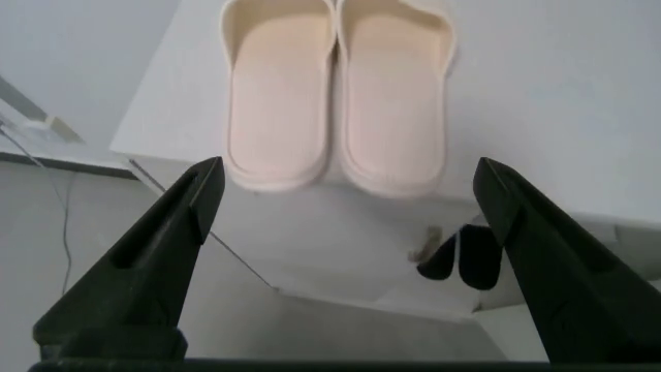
Input: Tell me how far into the scene the spot at pixel (447, 80) sits, measured from the camera.
A. 7 in
B. 12 in
C. 20 in
Output: B.
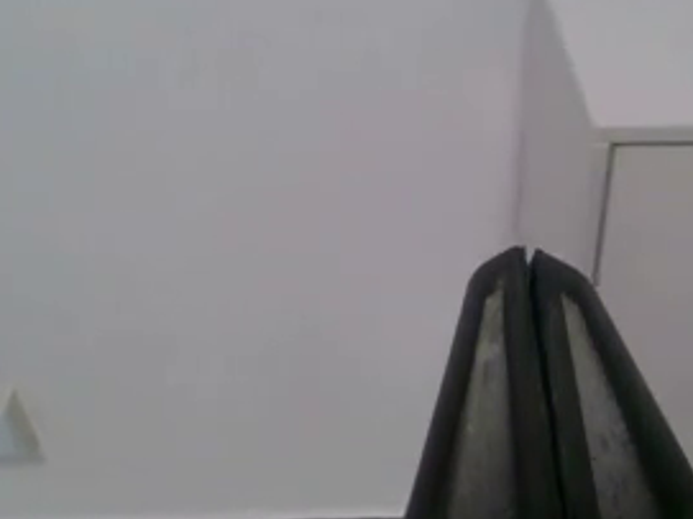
Input: Tell me how far into the scene the spot at pixel (42, 292) sits, measured from the camera.
A. 60 in
B. 29 in
C. 14 in
D. 123 in
Output: B.
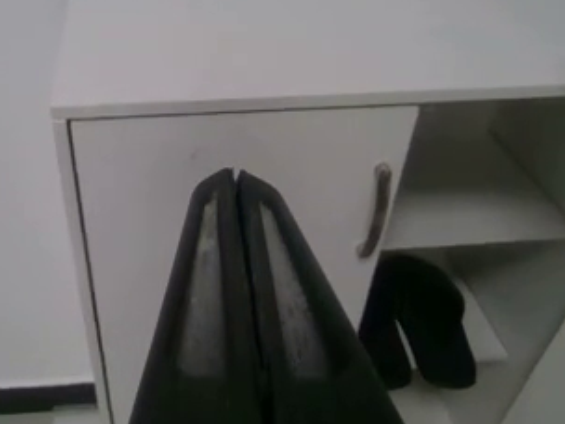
Input: Tell me how far into the scene the spot at pixel (359, 28) sits, measured from the camera.
A. 17 in
B. 8 in
C. 36 in
D. 74 in
Output: A.
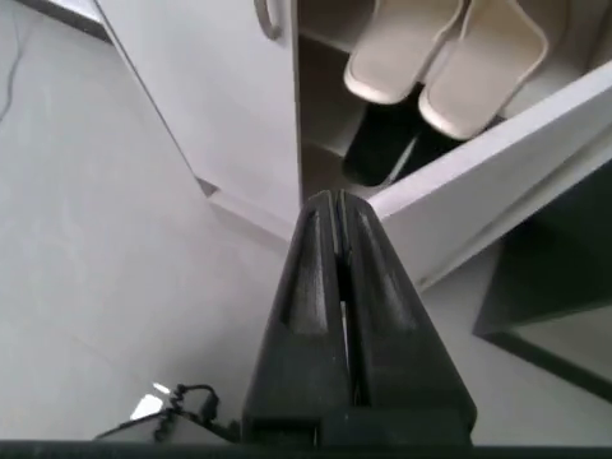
Input: Tell me how far into the scene the spot at pixel (443, 33) sits, measured from the camera.
A. 10 in
B. 17 in
Output: B.
